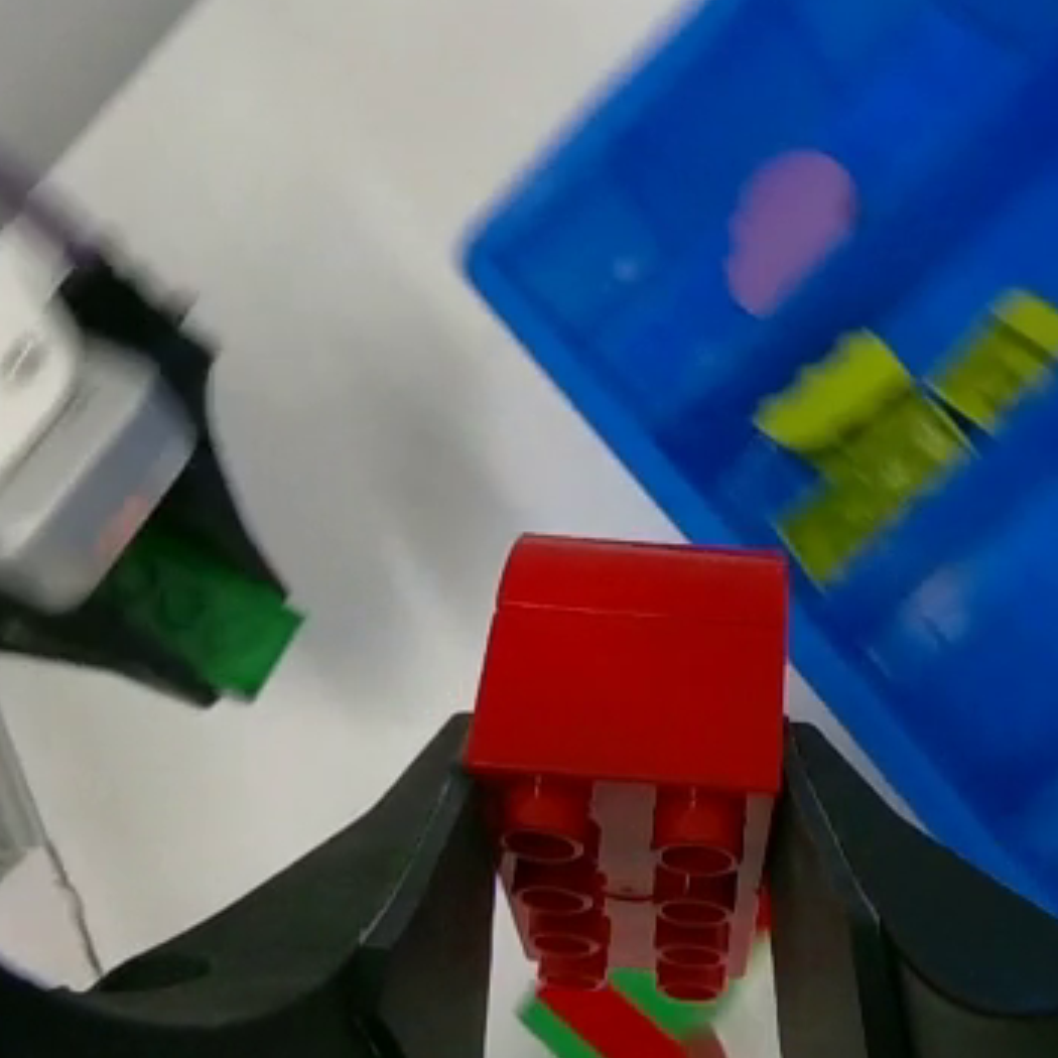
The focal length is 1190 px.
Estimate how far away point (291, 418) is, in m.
0.53
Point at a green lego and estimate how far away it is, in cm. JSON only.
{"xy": [219, 618], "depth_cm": 35.1}
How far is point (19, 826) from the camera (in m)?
0.52
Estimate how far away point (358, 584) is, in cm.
48.5
